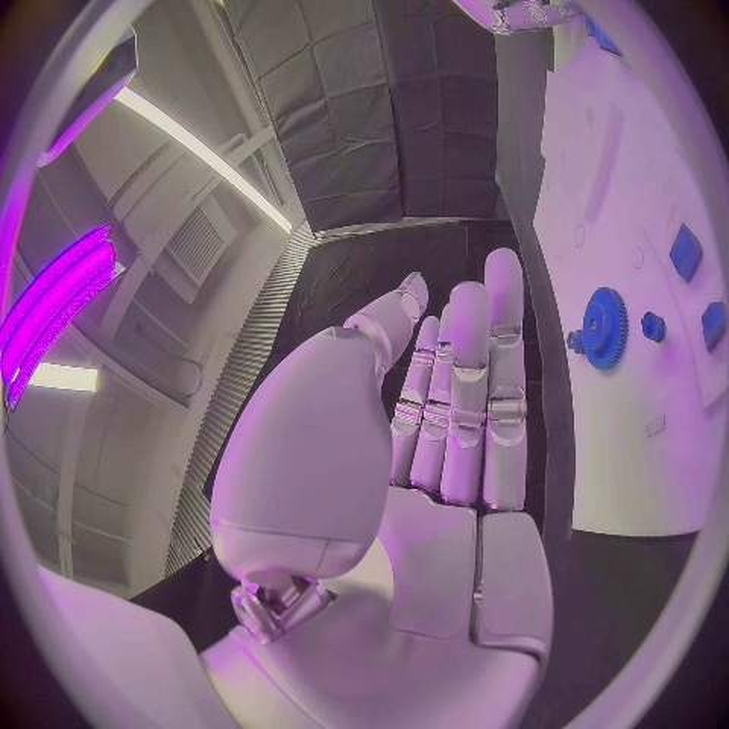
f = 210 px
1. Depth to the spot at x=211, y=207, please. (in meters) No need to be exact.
approx. 1.42 m
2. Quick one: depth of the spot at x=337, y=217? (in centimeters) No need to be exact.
approx. 129 cm
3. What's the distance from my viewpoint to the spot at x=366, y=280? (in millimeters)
approx. 1097 mm
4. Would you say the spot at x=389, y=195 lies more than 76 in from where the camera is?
no
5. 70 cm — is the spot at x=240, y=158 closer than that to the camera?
no
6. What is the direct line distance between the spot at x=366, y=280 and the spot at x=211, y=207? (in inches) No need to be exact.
approx. 68 in
